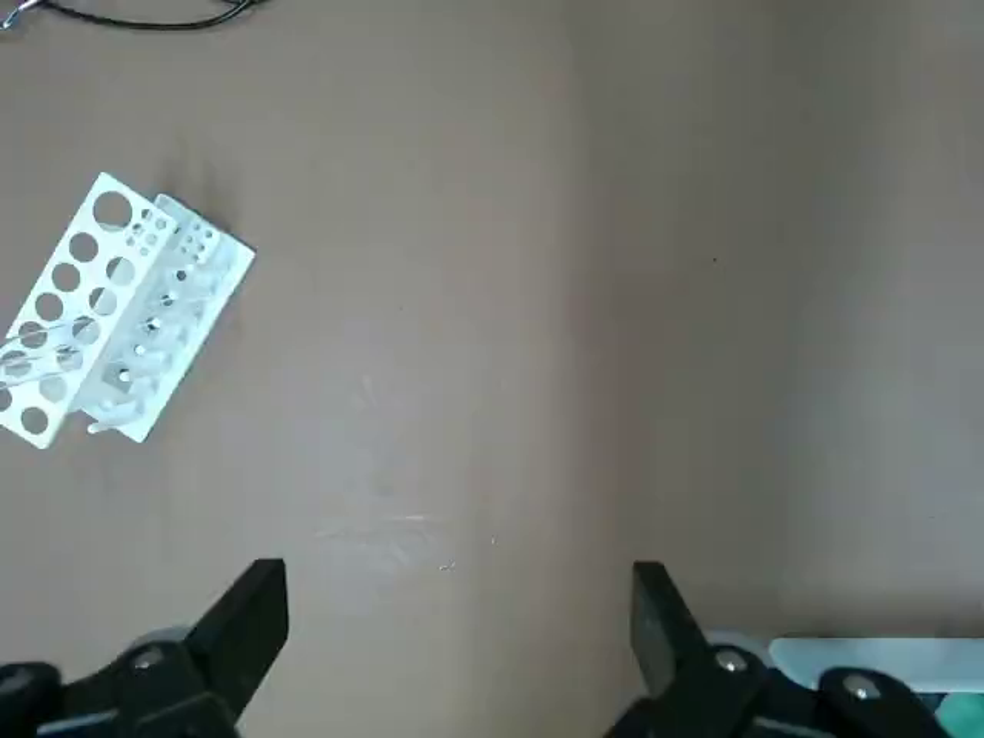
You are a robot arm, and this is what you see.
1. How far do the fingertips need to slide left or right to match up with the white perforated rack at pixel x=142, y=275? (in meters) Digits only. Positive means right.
-0.274
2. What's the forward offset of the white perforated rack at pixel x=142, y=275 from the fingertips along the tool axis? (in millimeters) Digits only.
319
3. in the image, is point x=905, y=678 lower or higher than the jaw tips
lower
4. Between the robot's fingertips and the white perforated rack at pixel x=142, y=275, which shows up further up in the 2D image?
the white perforated rack at pixel x=142, y=275
